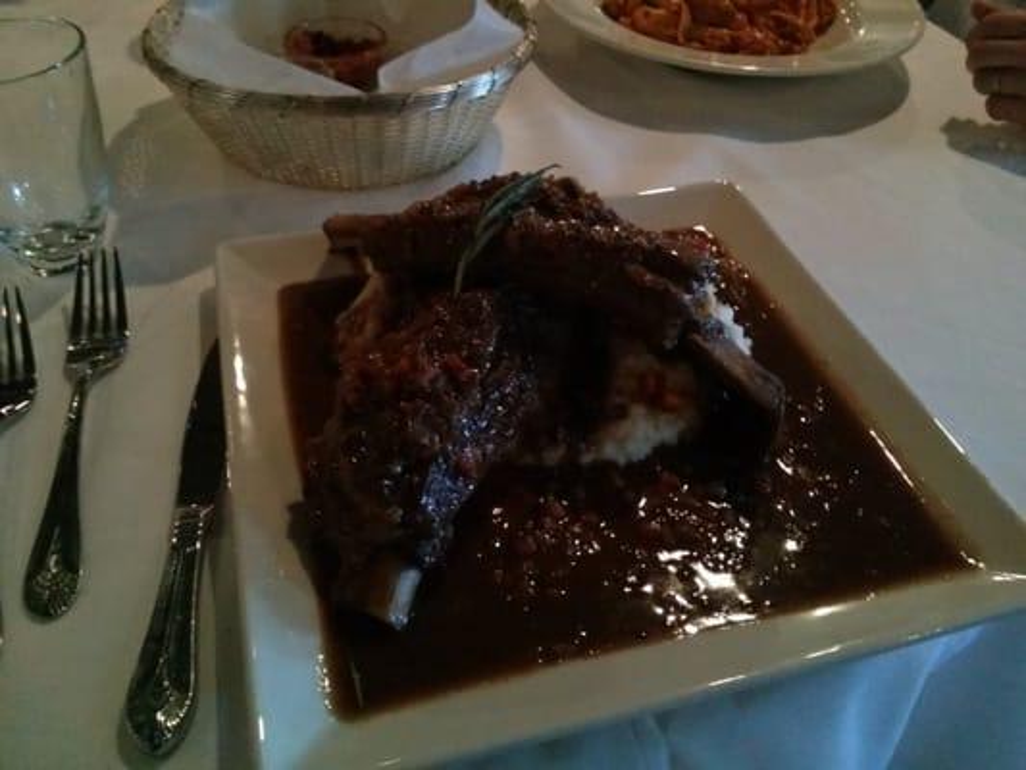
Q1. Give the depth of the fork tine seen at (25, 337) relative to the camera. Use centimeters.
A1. ~62.6 centimeters

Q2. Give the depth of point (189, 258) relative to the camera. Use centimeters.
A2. ~72.2 centimeters

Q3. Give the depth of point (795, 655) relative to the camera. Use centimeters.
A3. ~50.8 centimeters

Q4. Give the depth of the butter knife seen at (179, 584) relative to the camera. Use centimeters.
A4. ~53.1 centimeters

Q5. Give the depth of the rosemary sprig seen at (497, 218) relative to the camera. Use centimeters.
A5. ~60.9 centimeters

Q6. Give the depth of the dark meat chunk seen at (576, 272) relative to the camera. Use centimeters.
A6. ~60.5 centimeters

